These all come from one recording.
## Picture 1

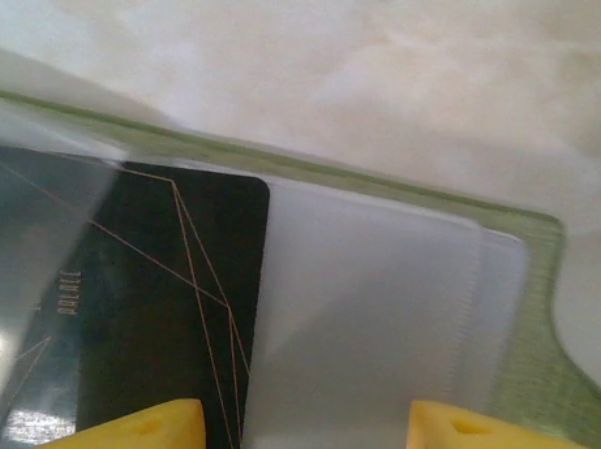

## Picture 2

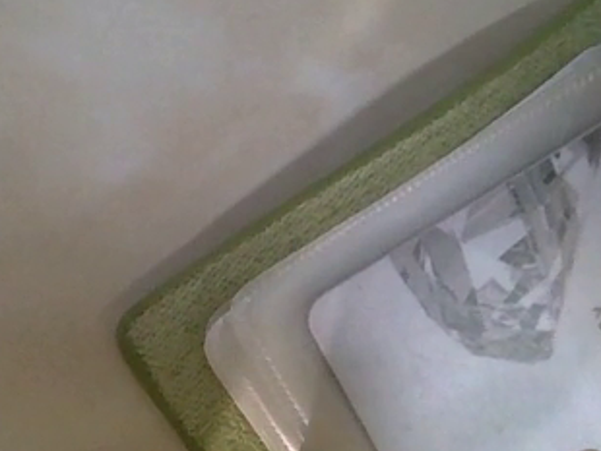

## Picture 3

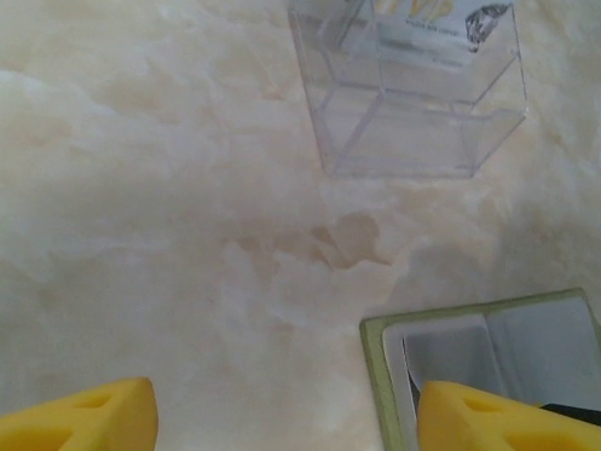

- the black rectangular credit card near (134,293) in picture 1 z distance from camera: 0.10 m
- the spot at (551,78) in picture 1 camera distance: 0.10 m
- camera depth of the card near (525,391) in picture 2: 0.10 m
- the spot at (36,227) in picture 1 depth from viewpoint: 0.10 m
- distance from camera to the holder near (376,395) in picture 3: 0.20 m
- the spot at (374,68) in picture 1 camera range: 0.10 m
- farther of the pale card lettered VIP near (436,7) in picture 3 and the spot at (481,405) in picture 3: The pale card lettered VIP near (436,7) in picture 3
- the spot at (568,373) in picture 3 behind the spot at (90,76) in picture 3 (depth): 0.09 m
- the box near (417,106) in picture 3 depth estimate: 0.28 m
